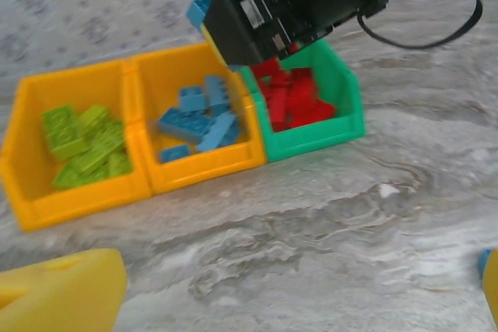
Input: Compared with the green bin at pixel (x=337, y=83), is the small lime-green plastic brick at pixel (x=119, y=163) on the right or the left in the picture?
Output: left
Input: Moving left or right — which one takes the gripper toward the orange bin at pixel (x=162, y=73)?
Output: left
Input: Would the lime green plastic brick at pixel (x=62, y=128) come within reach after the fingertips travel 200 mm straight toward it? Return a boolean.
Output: false
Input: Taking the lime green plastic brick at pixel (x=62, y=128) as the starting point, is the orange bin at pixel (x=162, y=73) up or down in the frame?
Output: up
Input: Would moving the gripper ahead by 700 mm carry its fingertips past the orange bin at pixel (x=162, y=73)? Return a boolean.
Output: true
